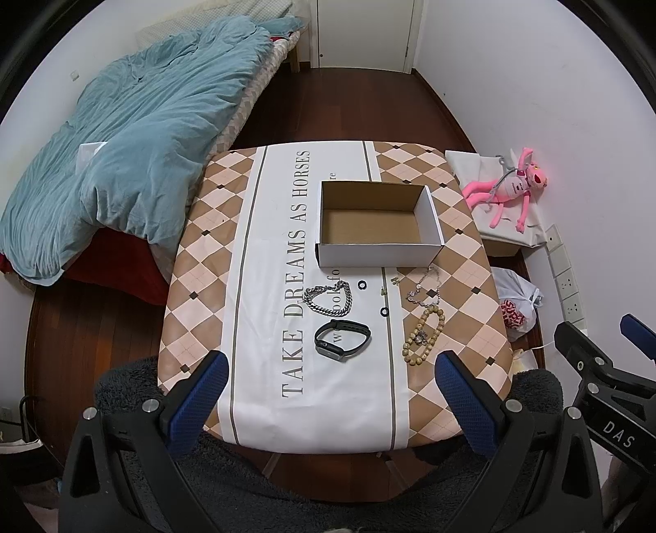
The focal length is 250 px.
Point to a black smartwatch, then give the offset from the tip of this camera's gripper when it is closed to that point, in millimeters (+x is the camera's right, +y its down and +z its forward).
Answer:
(342,340), offset (17, 50, 213)

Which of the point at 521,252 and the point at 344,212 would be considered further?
the point at 521,252

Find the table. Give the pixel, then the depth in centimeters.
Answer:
(463, 254), 39.8 centimeters

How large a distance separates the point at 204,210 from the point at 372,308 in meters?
0.363

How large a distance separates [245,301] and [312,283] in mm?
105

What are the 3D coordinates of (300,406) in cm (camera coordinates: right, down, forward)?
(-3.9, 17.0, 30.5)

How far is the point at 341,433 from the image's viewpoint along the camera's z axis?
0.955ft

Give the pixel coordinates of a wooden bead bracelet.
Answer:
[422, 336]

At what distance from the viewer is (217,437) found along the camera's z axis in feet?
0.939

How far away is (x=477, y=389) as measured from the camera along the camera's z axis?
0.250ft

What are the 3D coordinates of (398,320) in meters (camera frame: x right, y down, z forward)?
(0.100, 0.060, 0.354)

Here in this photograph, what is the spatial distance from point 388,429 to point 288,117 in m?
1.574

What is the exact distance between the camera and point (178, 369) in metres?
0.317

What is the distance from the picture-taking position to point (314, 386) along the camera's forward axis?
12.46 inches

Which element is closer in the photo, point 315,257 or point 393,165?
point 315,257

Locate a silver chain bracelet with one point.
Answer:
[328,297]

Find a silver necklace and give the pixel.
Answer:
(426, 289)

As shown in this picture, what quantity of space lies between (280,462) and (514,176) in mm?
1258

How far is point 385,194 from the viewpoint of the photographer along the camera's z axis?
0.398m

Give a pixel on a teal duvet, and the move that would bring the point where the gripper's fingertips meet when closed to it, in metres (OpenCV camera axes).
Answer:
[135, 135], offset (-0.384, -0.318, 0.192)

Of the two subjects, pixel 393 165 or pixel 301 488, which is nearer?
pixel 393 165

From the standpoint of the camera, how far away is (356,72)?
1.645 metres

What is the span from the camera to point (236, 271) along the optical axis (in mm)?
384
